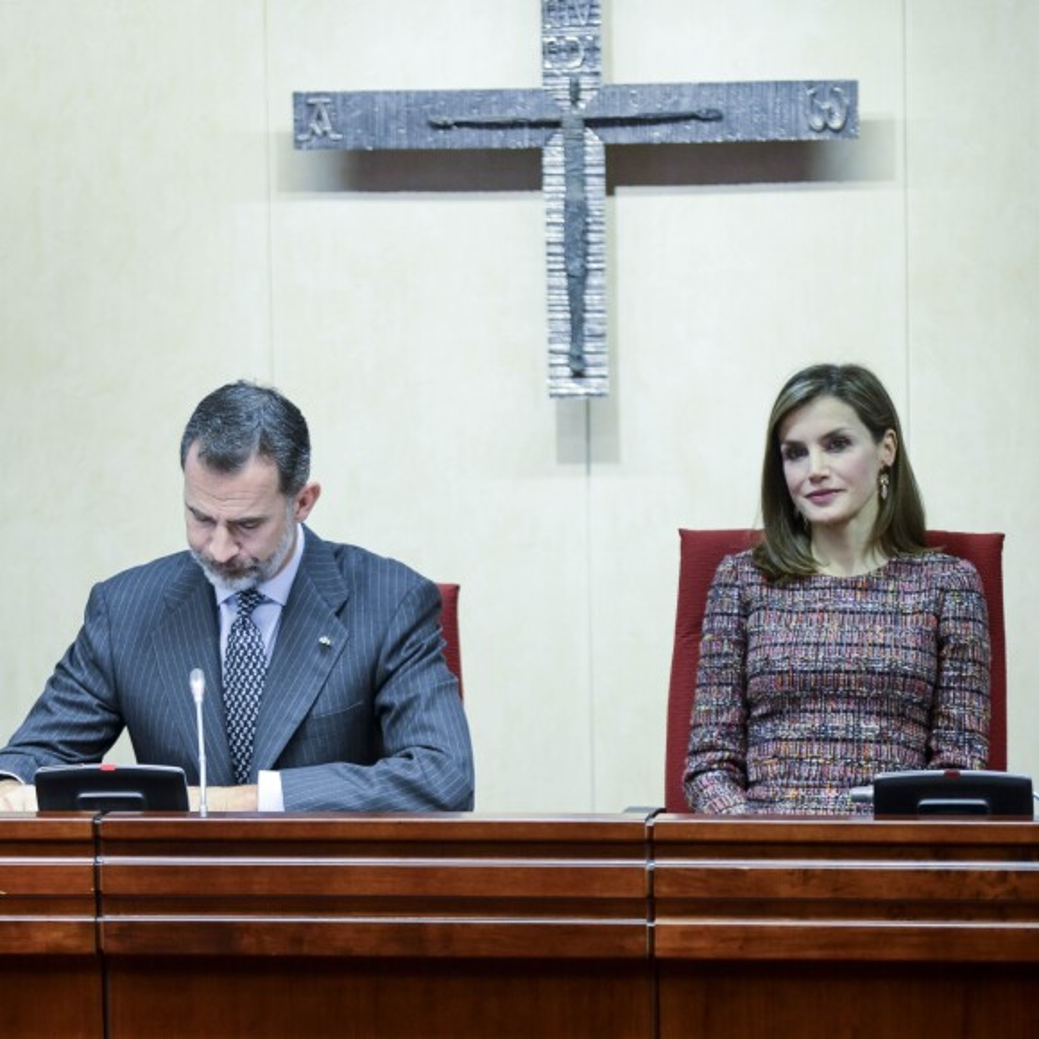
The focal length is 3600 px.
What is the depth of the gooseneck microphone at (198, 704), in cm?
446.6
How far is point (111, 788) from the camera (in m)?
4.355
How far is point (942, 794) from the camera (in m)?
4.094
